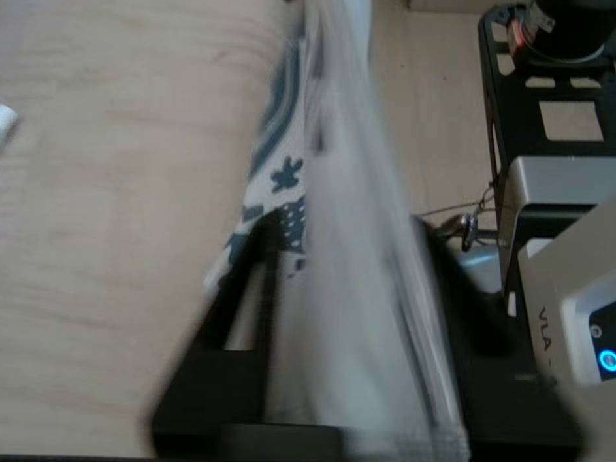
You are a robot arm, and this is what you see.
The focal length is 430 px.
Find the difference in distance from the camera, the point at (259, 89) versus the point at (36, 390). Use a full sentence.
The point at (259, 89) is farther from the camera than the point at (36, 390) by 7.2 cm.

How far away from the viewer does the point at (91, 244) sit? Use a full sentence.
The distance from the camera to the point at (91, 244) is 19.6 cm.

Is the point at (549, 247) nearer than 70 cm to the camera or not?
Yes.

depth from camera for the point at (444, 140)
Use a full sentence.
The scene depth at the point at (444, 140) is 114.2 cm.

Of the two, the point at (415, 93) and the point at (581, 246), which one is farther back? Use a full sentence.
Seen from the camera, of the point at (415, 93) and the point at (581, 246) the further one is the point at (415, 93).

